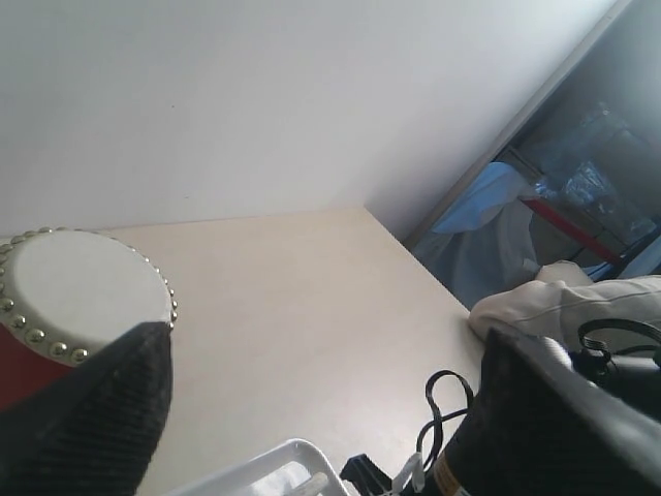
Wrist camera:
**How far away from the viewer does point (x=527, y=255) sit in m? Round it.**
2.05 meters

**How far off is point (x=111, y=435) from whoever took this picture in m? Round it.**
0.09 meters

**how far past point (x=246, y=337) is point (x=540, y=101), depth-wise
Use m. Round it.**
0.87 meters

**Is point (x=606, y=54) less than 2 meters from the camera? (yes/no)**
No

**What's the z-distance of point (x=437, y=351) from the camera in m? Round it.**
0.81 meters

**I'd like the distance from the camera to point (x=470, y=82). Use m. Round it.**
1.04 meters

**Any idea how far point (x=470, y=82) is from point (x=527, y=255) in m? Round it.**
1.21 meters

